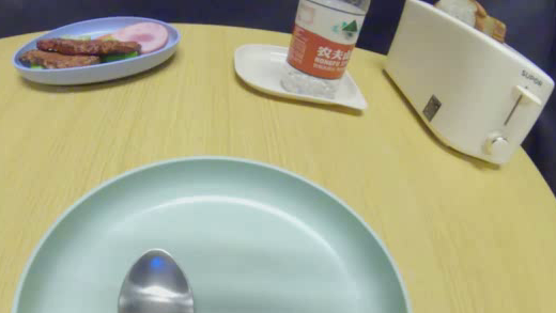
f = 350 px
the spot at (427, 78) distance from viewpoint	38.2cm
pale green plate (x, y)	(330, 216)
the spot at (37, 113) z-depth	27.1cm
